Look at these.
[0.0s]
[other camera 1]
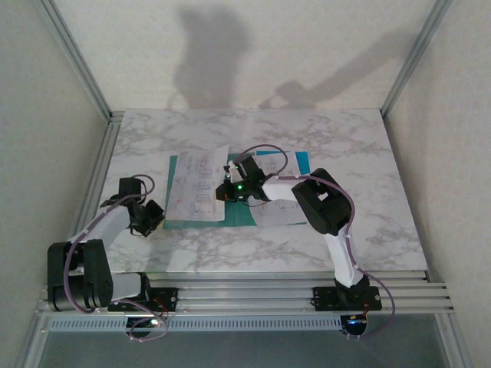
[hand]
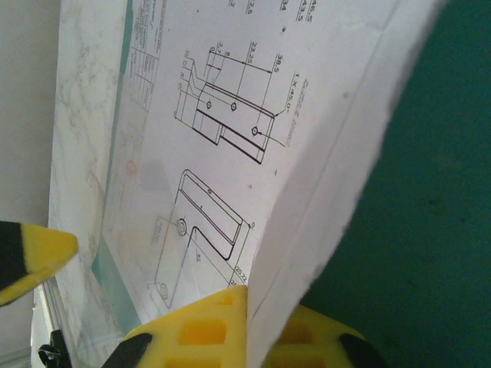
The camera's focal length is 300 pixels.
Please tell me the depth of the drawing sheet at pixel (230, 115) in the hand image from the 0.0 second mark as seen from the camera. 11.5 centimetres.
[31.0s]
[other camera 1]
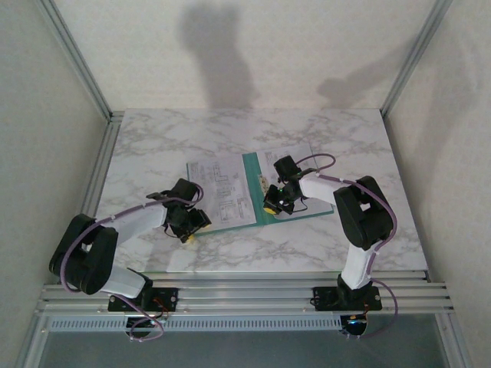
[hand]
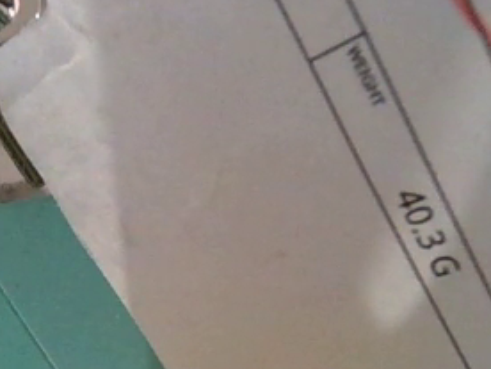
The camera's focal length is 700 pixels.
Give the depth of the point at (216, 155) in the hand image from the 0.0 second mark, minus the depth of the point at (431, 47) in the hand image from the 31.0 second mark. 7.0 centimetres.
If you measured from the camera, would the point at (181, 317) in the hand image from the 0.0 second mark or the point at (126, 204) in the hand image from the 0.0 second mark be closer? The point at (181, 317) in the hand image from the 0.0 second mark.
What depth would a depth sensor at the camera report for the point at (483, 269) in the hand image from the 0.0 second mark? 6.2 centimetres.
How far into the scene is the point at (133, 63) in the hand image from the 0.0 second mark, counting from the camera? 18.8 centimetres.
